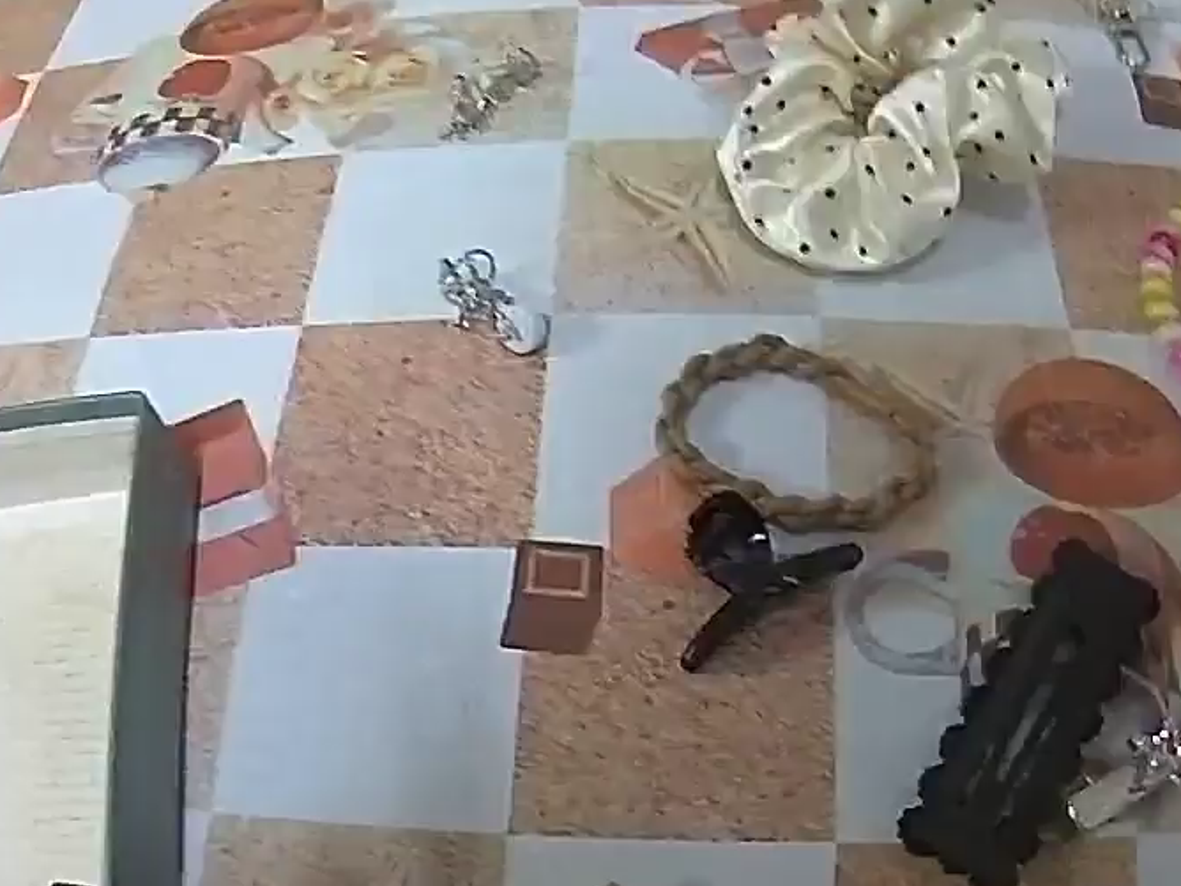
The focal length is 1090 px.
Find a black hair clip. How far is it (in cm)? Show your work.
Position in the image: (732, 549)
Edges: (702, 502), (770, 606)
Size in the image = √((770 - 702)² + (606 - 502)²) = 124 px
Real size ≈ 2.5 cm
Distance = focal length · real size / size in the image = 1090 · 2.5 / 124 = 22.0 cm
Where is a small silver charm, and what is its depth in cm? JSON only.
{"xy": [478, 301], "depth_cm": 27.1}
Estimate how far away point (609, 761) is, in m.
0.225
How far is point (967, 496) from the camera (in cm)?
24.1
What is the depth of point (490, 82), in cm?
30.8
